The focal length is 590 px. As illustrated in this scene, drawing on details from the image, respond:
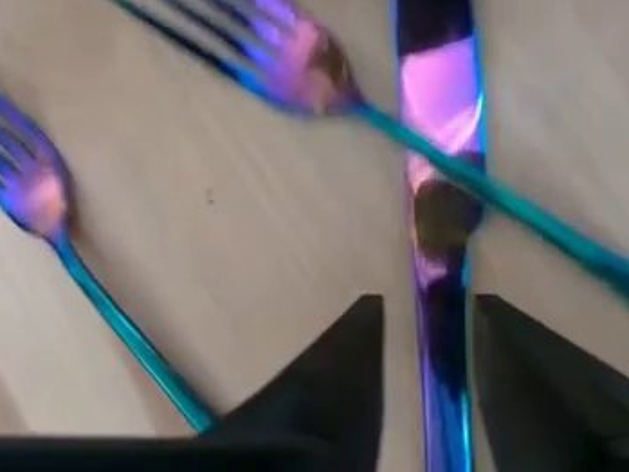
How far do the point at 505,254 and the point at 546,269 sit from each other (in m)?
0.010

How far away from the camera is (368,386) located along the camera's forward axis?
0.074 metres

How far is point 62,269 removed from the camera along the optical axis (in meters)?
0.172

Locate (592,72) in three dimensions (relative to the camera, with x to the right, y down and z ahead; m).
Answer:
(0.065, -0.038, 0.129)

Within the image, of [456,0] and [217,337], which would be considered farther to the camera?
[217,337]

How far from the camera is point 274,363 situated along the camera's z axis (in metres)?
0.156

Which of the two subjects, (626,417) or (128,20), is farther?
(128,20)

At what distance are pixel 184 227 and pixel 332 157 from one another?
4.5 cm

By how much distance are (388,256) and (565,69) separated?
62mm

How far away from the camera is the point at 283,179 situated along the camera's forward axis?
0.499ft

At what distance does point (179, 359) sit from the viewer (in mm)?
164

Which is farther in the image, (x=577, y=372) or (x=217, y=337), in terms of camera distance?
(x=217, y=337)

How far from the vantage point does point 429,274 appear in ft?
0.461

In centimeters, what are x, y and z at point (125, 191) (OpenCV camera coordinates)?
(-5.1, -1.2, 16.5)

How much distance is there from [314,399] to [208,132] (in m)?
0.106

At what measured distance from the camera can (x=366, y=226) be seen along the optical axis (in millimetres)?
147

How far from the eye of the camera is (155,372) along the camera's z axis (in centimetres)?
16.2
